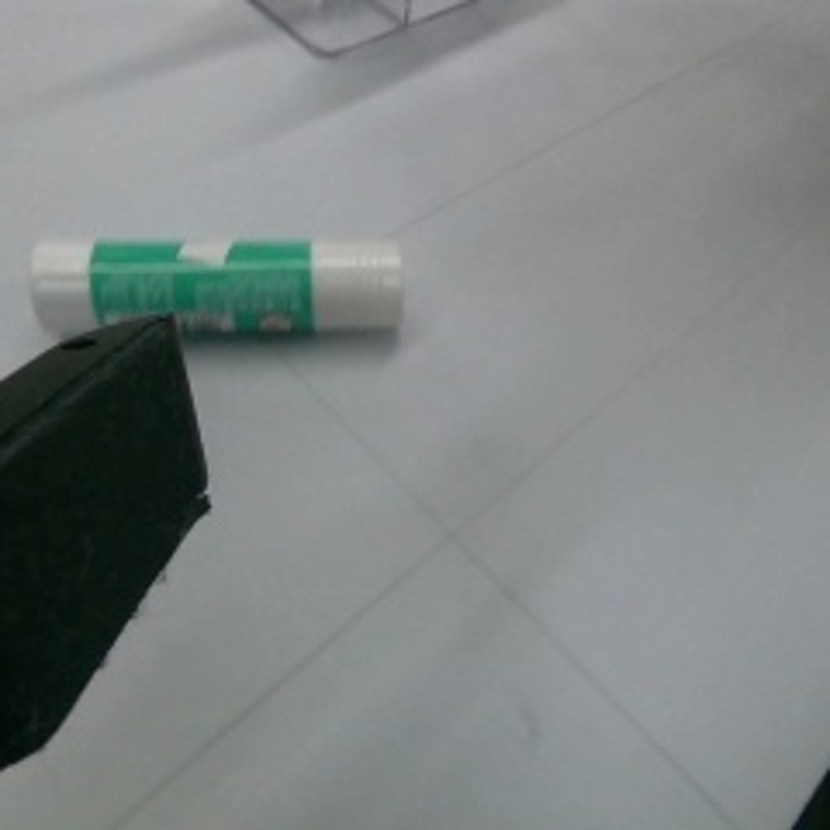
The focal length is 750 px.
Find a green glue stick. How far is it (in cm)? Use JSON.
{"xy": [216, 288], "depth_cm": 20.0}
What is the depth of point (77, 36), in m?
0.272
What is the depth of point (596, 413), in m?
0.226
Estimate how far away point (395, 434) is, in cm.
20.9
